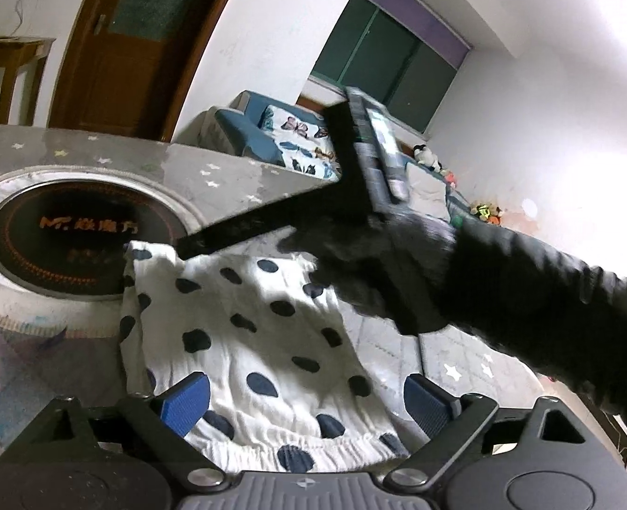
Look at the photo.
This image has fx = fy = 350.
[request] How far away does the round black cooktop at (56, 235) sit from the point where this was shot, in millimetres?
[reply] Approximately 273mm
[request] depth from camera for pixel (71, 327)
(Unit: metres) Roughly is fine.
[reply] Approximately 0.20m
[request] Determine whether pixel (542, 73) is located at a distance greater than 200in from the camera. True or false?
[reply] False
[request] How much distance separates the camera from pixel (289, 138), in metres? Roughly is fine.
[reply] Approximately 2.19m
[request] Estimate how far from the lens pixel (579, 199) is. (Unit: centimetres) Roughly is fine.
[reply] Approximately 236cm
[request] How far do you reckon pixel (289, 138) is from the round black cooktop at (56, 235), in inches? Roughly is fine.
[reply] Approximately 81in
